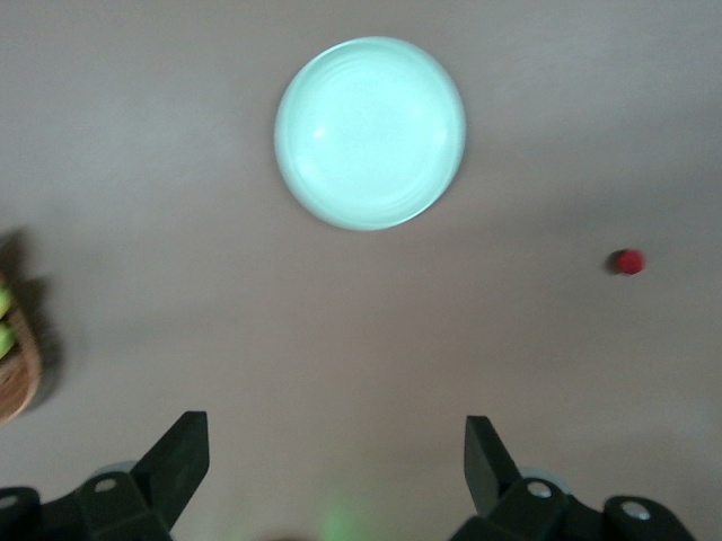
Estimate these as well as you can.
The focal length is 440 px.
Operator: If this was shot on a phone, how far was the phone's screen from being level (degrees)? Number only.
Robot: 17
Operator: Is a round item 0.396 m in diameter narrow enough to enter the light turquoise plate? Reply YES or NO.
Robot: NO.
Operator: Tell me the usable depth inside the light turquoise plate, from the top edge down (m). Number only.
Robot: 0.019
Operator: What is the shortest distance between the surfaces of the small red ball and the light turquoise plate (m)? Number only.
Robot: 0.239
